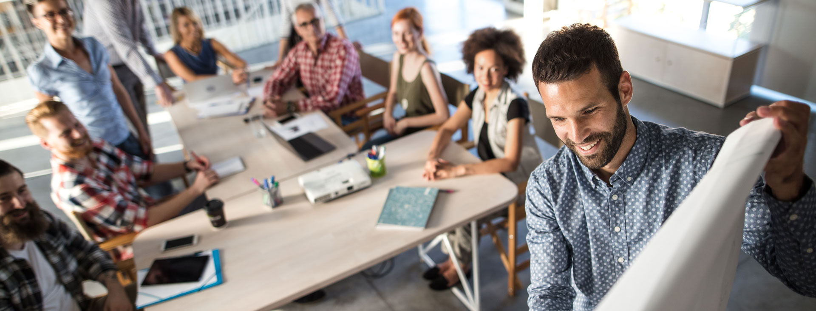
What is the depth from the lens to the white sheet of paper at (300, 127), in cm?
308.8
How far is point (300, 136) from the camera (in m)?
2.848
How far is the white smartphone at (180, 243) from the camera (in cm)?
220.3
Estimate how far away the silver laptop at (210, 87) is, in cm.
368.8
